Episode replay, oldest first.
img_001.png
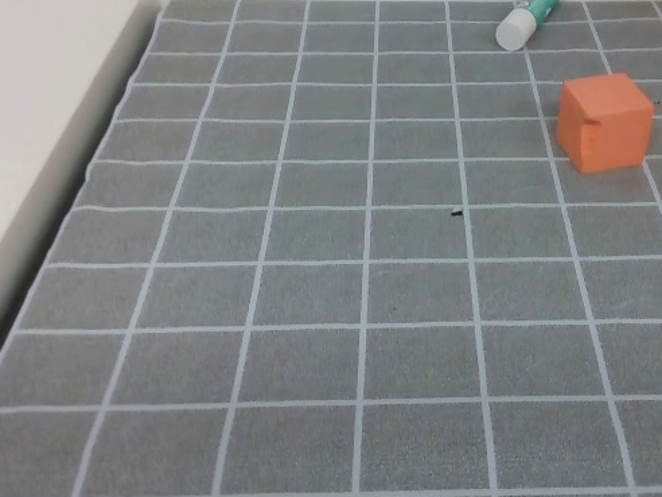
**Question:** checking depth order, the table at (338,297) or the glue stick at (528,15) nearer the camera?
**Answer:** the table

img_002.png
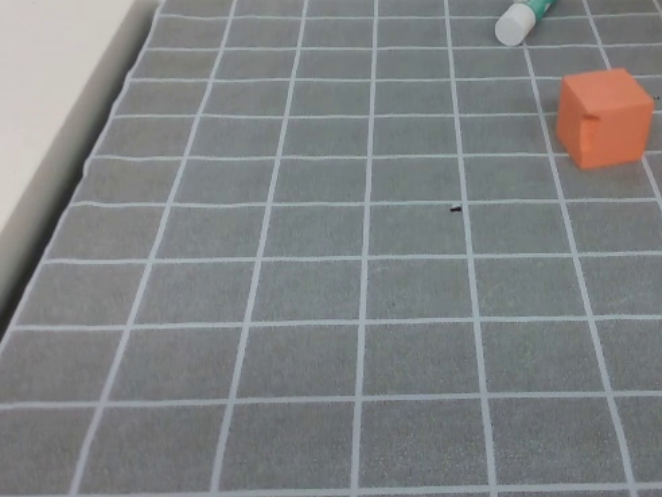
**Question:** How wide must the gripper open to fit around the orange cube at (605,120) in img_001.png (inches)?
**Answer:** approx. 1.9 inches

